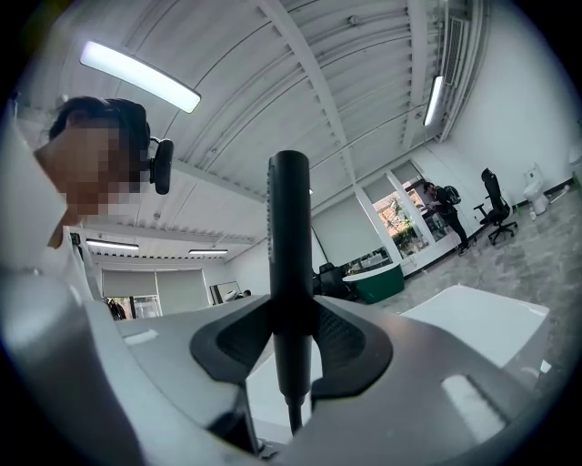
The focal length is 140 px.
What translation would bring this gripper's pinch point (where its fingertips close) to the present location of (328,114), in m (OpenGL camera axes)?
(0.459, 1.577, -1.359)

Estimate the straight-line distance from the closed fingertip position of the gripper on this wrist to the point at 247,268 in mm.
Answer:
5097

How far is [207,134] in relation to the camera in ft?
4.101

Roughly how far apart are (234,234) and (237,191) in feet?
6.523

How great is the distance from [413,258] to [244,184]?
12.876ft

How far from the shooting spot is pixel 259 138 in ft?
5.229

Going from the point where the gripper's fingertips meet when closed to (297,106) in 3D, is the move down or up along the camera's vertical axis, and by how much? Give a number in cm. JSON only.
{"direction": "up", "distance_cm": 156.4}

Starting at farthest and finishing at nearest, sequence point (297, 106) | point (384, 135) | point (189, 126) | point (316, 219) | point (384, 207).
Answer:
point (316, 219) > point (384, 207) > point (384, 135) > point (297, 106) > point (189, 126)

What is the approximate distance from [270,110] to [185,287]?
538.5 cm

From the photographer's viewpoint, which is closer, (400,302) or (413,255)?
(400,302)

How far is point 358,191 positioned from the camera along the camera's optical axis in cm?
338.4

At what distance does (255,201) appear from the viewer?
254.1cm

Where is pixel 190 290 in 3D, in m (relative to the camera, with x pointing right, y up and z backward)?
(-3.584, -2.117, -3.810)

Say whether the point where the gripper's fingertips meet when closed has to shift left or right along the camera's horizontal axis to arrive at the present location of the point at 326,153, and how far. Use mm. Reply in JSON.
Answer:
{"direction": "right", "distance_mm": 580}

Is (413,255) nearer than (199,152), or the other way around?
(199,152)

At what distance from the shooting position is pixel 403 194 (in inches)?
110.64

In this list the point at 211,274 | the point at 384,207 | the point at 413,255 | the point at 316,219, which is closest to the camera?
the point at 413,255

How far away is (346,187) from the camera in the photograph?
3443 mm

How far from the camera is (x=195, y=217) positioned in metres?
2.449

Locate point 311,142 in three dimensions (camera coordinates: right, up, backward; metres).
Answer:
(0.268, 1.381, -1.950)

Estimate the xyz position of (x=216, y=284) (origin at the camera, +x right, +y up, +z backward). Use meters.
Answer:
(-2.927, -2.075, -4.546)

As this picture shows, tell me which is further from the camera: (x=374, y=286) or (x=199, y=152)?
(x=374, y=286)

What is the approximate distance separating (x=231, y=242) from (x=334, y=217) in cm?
310.0

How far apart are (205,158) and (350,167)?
8.760ft

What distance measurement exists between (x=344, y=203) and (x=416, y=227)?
6.459 ft

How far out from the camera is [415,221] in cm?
264.6

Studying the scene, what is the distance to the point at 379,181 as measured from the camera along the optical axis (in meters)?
3.171
